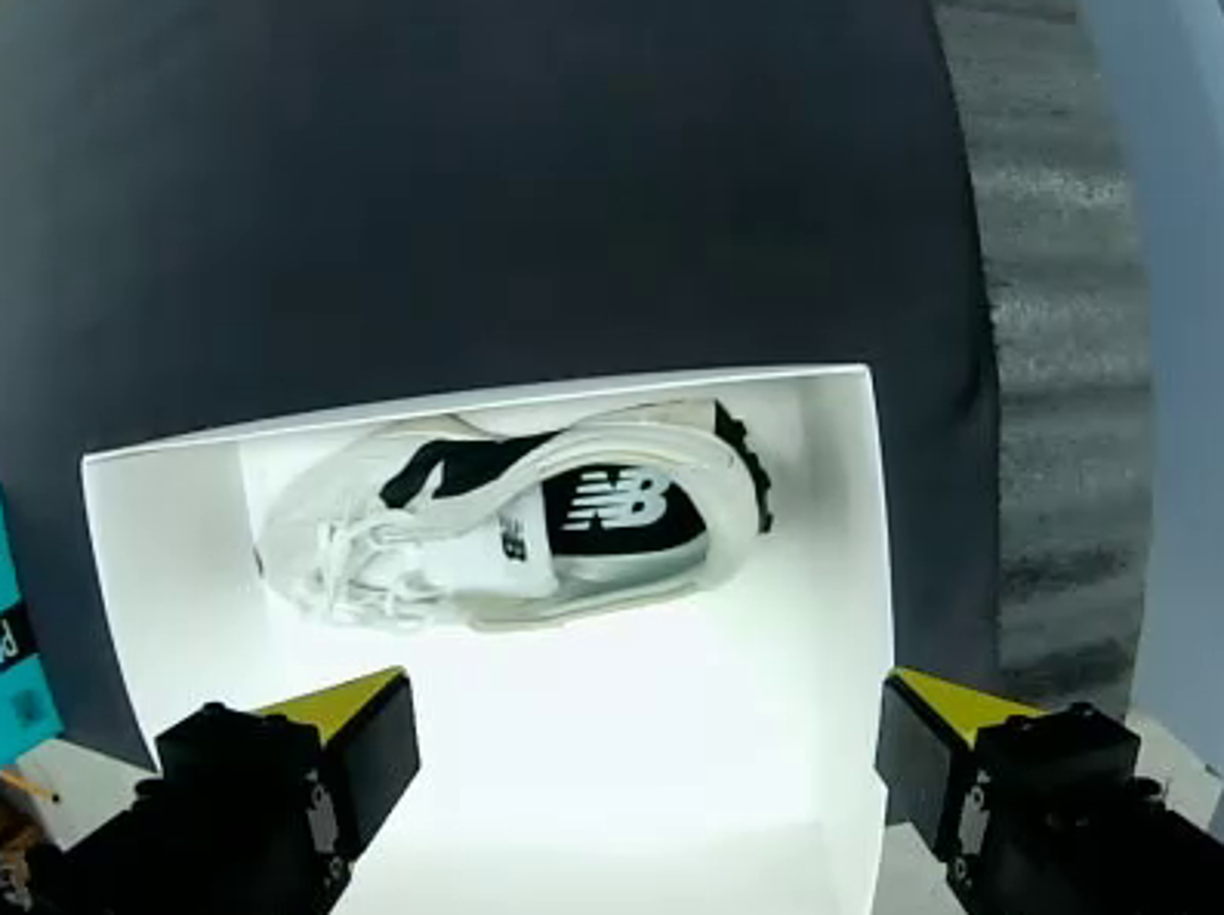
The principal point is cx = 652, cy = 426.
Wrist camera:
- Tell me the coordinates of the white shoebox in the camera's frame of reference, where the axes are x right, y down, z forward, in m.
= (-0.007, 0.243, 0.379)
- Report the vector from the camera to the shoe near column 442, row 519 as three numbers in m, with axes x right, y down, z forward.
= (-0.097, 0.039, 0.291)
